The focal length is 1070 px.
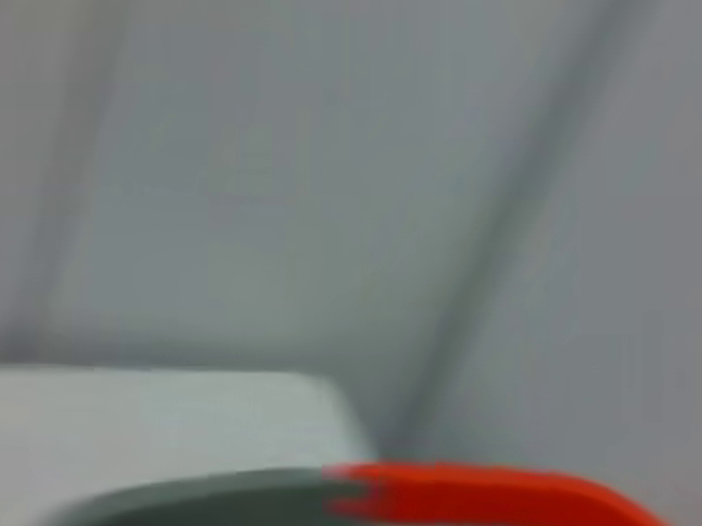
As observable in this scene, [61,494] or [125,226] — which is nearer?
[61,494]

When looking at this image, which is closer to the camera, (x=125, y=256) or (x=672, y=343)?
(x=672, y=343)

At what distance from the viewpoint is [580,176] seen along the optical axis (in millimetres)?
709

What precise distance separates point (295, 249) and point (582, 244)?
0.190 metres

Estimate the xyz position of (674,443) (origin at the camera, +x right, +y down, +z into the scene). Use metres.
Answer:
(0.168, 0.094, 0.565)

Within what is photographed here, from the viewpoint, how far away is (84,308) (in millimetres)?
709

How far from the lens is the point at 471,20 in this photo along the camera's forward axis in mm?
678

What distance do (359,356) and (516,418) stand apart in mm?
139

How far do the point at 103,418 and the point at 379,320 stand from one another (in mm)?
224

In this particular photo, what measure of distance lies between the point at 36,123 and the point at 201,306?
17.3 centimetres

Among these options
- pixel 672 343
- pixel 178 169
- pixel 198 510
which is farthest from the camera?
pixel 178 169

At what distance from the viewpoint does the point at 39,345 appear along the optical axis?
0.713 metres

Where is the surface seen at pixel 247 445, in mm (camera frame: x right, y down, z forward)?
(-65, 115, 676)

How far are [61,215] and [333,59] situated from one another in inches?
7.65

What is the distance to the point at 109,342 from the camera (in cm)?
72.8

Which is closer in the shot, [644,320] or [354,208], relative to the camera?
[644,320]

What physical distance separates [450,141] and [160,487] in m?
0.422

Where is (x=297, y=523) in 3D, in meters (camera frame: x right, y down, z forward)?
(-0.019, 0.092, 0.379)

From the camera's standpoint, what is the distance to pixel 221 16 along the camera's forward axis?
630mm

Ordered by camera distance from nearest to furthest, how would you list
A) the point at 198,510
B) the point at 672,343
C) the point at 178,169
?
the point at 198,510, the point at 672,343, the point at 178,169

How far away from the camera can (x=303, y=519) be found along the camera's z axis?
37.9 centimetres

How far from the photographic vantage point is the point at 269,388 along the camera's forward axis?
73.4 centimetres

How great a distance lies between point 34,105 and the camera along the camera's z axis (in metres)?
0.626
